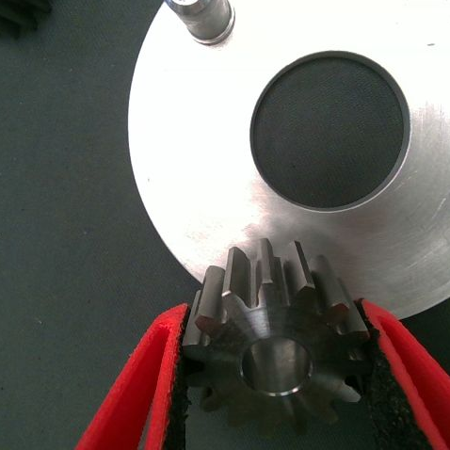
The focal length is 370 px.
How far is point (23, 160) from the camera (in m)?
0.140
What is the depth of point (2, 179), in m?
0.143
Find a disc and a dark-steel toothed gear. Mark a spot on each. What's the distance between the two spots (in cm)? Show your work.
Disc: at (409, 245), depth ~ 12.0 cm
Dark-steel toothed gear: at (277, 331), depth ~ 7.7 cm
Difference across the image ~ 5.1 cm
Depth difference = 12.0 - 7.7 = 4.3 cm
Distance = sqrt(difference across the image**2 + depth difference**2) = sqrt(5.1**2 + 4.3**2) = 6.7 cm
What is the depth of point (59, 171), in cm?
13.8
